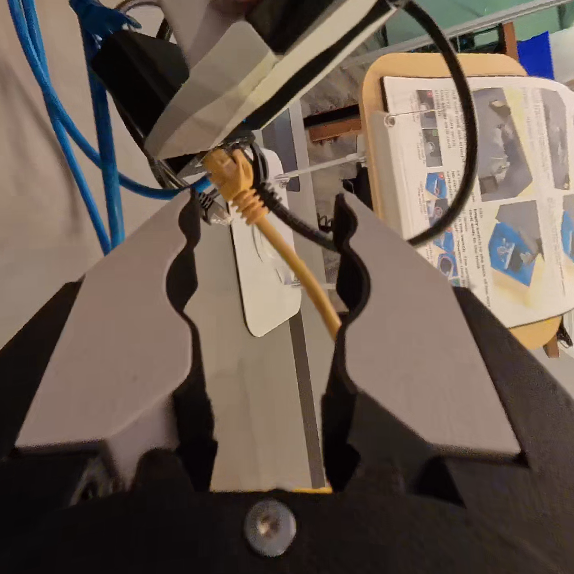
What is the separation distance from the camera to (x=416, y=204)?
434 millimetres

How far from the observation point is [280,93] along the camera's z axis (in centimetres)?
17.6

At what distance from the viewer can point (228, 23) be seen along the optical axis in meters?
0.113

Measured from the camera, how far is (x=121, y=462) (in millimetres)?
67

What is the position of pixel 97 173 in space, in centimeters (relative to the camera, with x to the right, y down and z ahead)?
(-13.6, -8.3, 28.6)

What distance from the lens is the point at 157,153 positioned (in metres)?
0.136

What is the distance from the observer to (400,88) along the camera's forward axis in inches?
16.54

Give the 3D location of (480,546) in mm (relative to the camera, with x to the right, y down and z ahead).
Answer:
(22, 29, 54)

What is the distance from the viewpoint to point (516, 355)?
0.081m

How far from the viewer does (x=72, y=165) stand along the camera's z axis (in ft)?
0.842

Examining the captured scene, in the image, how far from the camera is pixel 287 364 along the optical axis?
22.38 inches

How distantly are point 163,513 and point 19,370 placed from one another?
3.9cm

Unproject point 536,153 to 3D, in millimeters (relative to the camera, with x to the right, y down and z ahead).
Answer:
(293, -164, 501)
